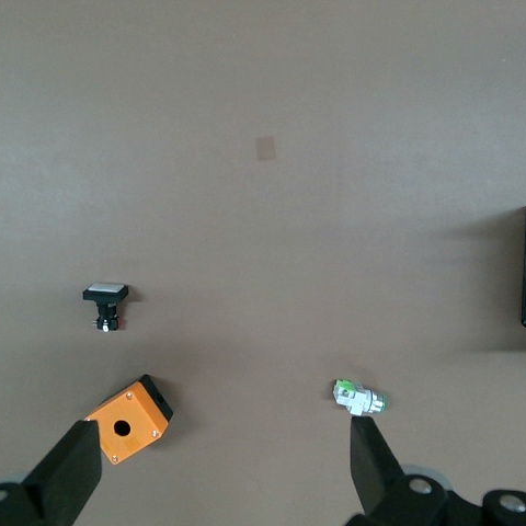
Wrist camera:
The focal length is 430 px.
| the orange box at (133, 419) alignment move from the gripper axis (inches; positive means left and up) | 6, -6 |
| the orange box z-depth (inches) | 21 |
